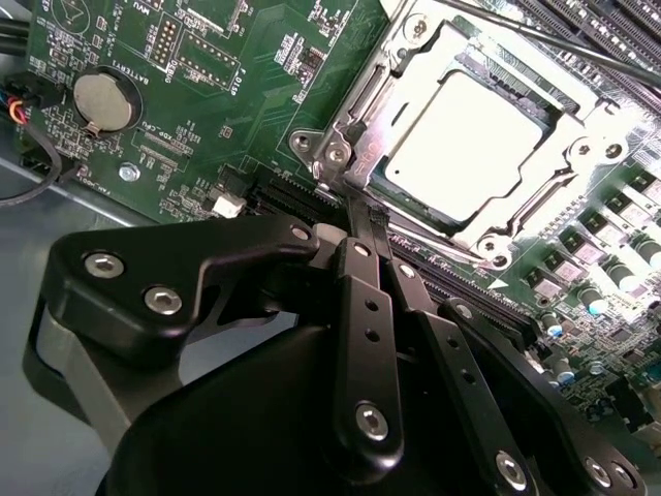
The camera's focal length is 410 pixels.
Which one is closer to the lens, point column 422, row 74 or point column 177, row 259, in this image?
point column 177, row 259

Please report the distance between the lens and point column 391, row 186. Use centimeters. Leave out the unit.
15.1

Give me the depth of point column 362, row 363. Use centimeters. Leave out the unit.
7.4

